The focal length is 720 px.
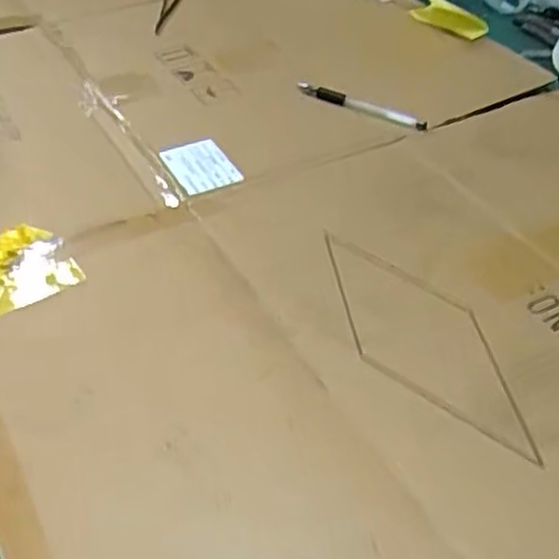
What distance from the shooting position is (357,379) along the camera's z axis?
455 mm

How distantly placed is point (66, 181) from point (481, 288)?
0.373m

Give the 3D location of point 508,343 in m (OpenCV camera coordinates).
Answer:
(0.152, 0.042, 0.477)

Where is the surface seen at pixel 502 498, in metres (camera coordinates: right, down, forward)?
(0.123, 0.120, 0.391)

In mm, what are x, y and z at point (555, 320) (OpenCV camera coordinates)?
(189, 28, 495)

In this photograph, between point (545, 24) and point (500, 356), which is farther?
point (545, 24)

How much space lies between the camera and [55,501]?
38.7cm

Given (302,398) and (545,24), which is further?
(545,24)

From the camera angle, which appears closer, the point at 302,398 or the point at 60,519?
the point at 60,519

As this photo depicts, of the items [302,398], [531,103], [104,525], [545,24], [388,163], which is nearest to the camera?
[104,525]

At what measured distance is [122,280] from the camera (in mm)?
507

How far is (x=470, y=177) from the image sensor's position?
2.049 ft

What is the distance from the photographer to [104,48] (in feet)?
2.663

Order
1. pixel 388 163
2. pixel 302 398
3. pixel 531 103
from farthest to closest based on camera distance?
pixel 531 103 → pixel 388 163 → pixel 302 398

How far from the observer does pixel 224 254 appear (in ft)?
1.761

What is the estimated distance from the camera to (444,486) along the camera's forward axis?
395mm

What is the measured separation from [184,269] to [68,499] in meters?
0.185

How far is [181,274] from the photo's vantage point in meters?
0.510

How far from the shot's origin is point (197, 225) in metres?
0.562

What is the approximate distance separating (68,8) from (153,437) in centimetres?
65.4

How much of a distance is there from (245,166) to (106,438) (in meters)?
0.302

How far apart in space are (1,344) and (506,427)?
32.4 centimetres

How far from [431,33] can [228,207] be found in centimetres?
39.2
